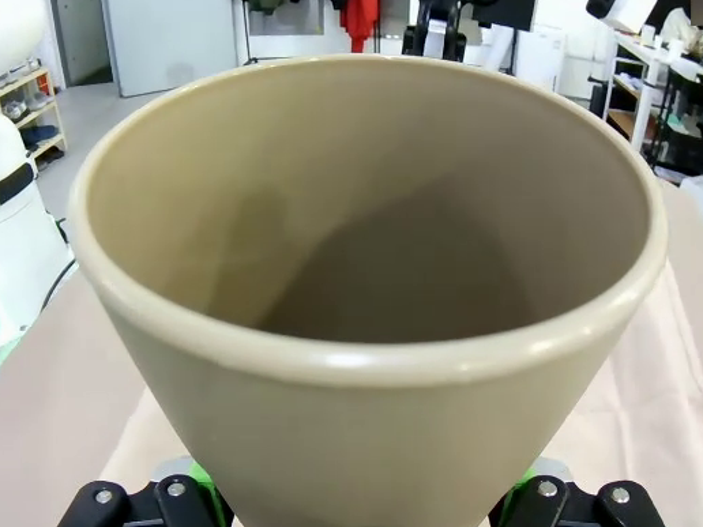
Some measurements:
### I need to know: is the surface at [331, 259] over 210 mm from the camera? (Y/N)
N

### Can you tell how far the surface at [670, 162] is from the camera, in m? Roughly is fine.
2.21 m

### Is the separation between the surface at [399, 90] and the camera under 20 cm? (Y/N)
Y

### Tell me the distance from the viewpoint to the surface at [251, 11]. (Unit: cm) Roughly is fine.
346 cm

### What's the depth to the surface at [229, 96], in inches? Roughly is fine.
4 in

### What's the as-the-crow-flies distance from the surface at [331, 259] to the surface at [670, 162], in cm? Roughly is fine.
274 cm

